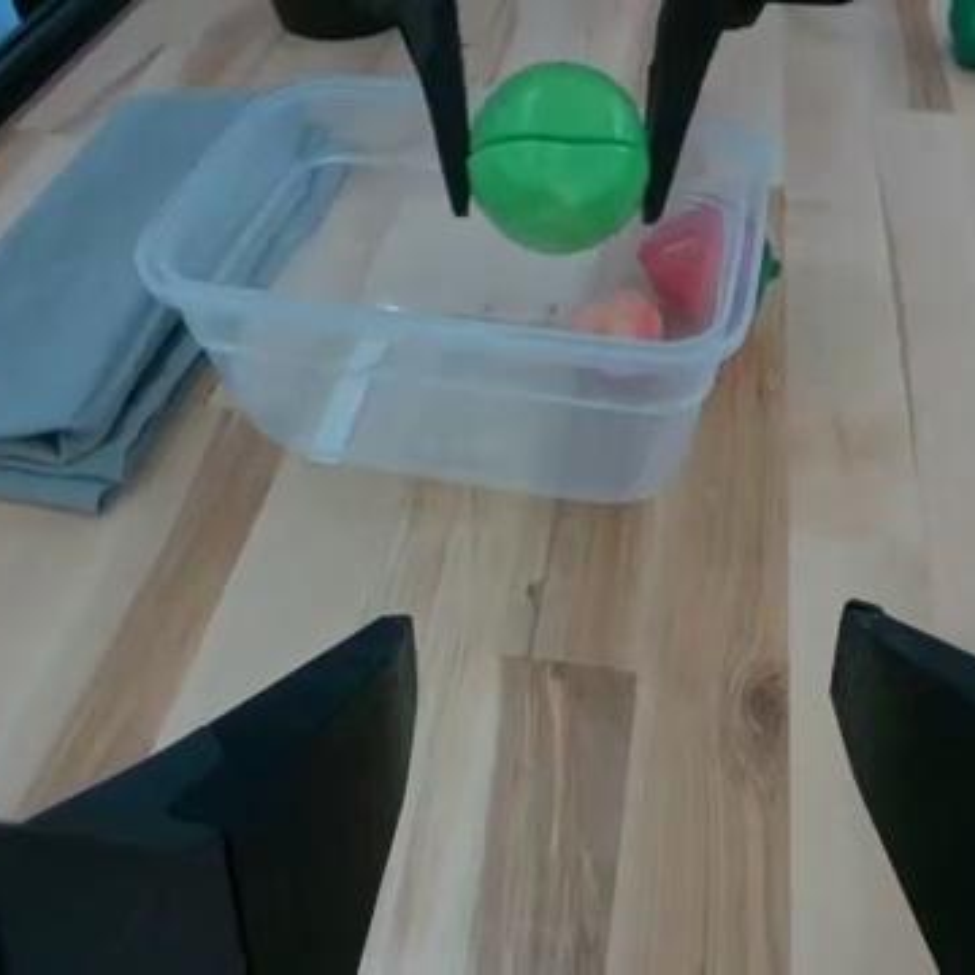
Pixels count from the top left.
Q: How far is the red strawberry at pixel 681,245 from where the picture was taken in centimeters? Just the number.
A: 31.4
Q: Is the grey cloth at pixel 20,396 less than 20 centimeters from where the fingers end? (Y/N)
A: N
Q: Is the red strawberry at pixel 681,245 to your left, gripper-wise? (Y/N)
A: N
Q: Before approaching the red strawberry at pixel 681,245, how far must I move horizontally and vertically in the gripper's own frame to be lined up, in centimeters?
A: right by 4.1; up by 3.3
